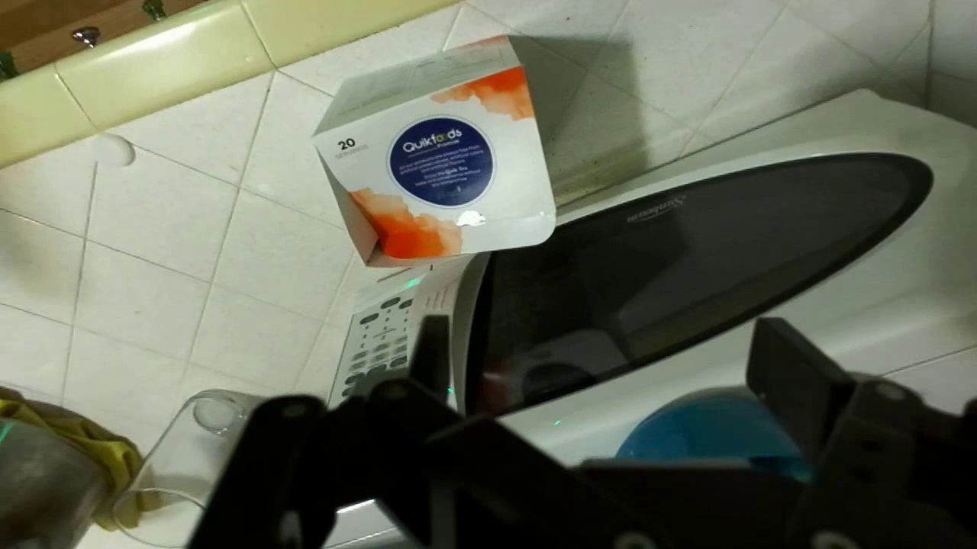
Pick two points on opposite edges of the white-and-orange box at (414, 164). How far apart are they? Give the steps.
Real span ~ 13.3 cm
Edge pixels: (331, 186), (538, 134)
Span in the image = sqrt((538 - 331)**2 + (186 - 134)**2) = 213 px
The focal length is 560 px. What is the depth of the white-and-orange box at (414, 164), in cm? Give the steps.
Distance = focal length * real span / span in the image = 560 * 13.3 / 213 = 35.0 cm
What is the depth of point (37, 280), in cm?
51.9
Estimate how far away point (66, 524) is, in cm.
57.9
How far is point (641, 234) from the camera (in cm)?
45.9
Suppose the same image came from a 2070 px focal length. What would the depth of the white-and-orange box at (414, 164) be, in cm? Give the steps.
Distance = focal length * real span / span in the image = 2070 * 13.3 / 213 = 129.3 cm
